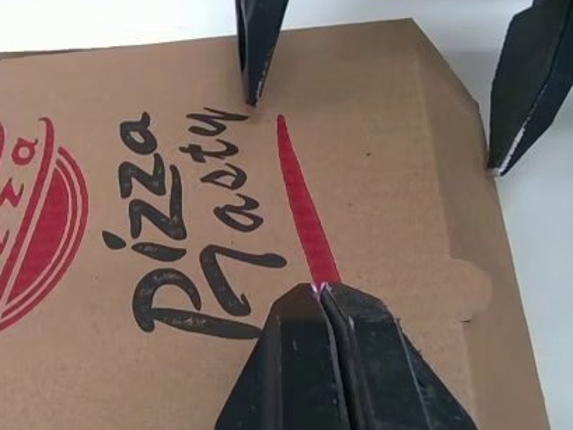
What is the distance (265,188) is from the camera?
0.472 feet

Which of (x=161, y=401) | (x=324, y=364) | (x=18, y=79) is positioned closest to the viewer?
(x=324, y=364)

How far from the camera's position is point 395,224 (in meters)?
0.133

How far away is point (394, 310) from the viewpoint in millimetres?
121

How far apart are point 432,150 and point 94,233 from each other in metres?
0.090

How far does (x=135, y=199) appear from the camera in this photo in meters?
0.148

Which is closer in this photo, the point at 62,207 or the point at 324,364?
the point at 324,364

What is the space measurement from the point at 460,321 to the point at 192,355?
0.192 feet

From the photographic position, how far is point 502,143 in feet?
0.534

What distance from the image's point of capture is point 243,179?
0.146 m

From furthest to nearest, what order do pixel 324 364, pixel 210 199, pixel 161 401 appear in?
pixel 210 199 → pixel 161 401 → pixel 324 364

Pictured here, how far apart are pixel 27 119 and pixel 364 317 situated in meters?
0.136

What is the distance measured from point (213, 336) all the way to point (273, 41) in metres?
0.076

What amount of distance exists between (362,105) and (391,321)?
0.291ft

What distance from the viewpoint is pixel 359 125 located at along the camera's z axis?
0.150 m

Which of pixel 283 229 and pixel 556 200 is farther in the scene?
pixel 556 200

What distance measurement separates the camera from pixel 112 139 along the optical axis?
160 millimetres

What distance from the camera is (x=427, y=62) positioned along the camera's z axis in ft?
0.530

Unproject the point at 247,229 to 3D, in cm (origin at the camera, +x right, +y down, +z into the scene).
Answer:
(-1.0, 0.4, 13.8)

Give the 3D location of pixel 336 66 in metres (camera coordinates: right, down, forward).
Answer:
(0.014, -0.043, 0.163)

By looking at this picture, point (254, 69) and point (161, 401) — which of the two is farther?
point (254, 69)

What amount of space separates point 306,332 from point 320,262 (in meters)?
0.056

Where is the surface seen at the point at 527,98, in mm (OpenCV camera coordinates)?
(67, -32, 158)
